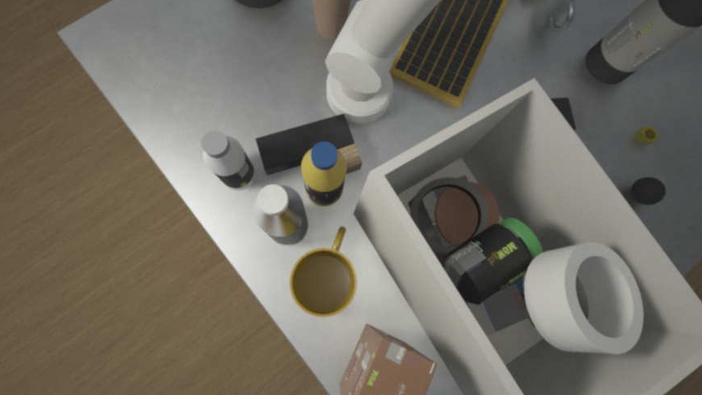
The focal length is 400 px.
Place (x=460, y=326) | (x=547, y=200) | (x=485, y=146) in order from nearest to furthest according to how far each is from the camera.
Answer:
(x=460, y=326)
(x=547, y=200)
(x=485, y=146)

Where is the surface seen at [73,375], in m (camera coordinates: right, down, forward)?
(-0.862, 0.551, 1.226)

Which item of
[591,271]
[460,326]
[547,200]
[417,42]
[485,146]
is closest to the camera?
[460,326]

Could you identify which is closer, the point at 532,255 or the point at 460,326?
the point at 460,326

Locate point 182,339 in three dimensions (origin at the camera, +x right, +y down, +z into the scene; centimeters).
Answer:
(-54.1, 45.5, 127.0)

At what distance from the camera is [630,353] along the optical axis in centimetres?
41.2

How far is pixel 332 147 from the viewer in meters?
0.445

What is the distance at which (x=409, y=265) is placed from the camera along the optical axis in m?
0.426

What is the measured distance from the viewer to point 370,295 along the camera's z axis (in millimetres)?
563

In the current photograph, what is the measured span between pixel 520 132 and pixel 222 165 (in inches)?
13.97

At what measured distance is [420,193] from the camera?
49.1 cm

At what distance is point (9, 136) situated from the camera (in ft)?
4.519

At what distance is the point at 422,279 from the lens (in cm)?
40.9

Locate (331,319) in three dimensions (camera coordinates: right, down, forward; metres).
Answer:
(-0.027, 0.169, 0.553)

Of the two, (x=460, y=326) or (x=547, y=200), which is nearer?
(x=460, y=326)

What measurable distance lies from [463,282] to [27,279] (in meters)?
1.461

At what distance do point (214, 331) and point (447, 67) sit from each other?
1.089 metres

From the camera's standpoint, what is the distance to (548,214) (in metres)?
0.489

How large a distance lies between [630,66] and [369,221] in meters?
0.481

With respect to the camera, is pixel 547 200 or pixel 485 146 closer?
pixel 547 200

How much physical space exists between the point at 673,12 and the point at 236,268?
672mm

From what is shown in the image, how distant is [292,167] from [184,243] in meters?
0.903

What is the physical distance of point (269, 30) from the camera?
646 millimetres
